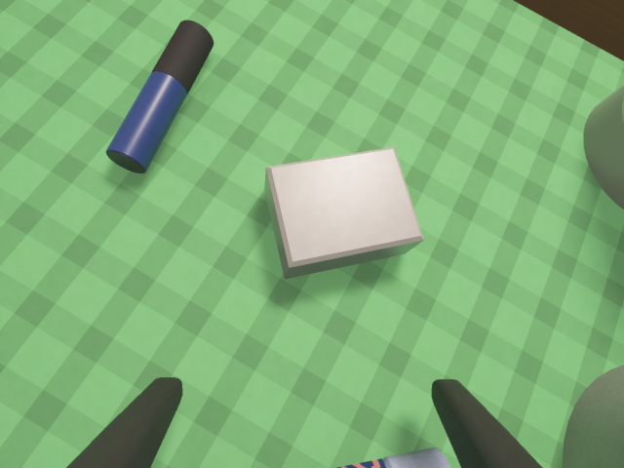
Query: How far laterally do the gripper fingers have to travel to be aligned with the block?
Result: 0.8 cm to the right, roughly.
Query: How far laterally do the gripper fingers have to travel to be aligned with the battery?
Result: 3.7 cm to the left, roughly.
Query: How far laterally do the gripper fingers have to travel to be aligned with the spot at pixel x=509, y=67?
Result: 6.7 cm to the right, roughly.
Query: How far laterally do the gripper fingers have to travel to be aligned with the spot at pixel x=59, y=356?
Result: 5.6 cm to the left, roughly.
